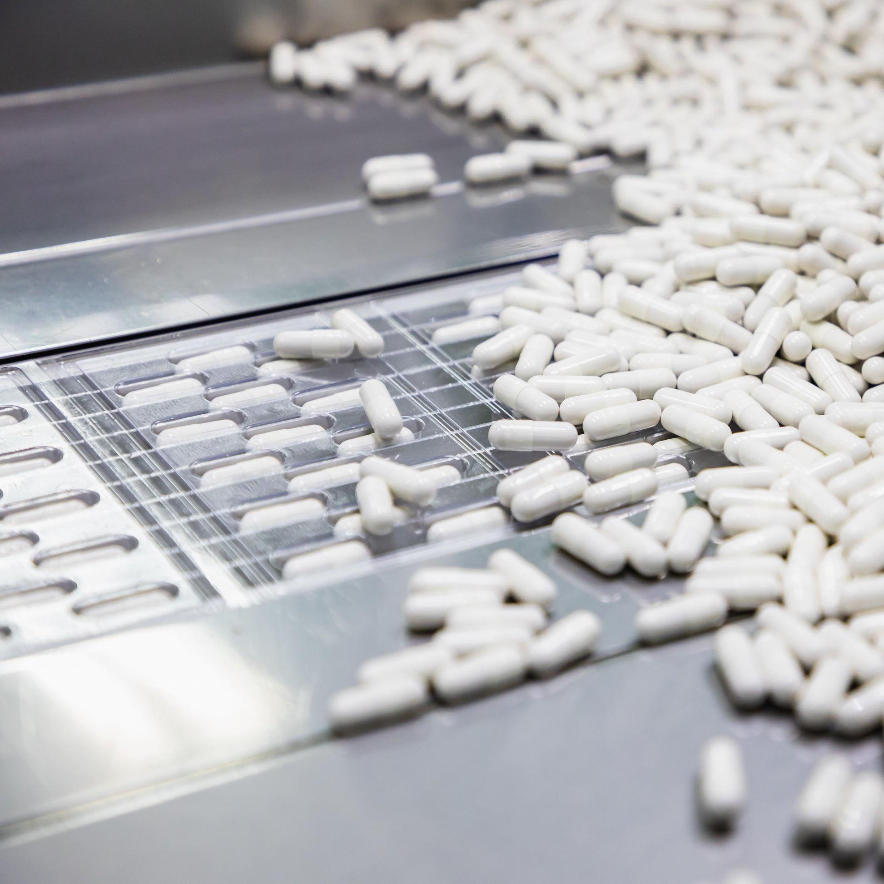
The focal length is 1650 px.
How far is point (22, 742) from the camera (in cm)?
30.8
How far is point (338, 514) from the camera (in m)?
0.37
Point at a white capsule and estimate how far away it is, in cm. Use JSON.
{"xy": [376, 702], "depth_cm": 31.2}
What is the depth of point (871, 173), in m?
0.51
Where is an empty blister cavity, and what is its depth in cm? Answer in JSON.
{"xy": [86, 552], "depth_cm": 35.6}
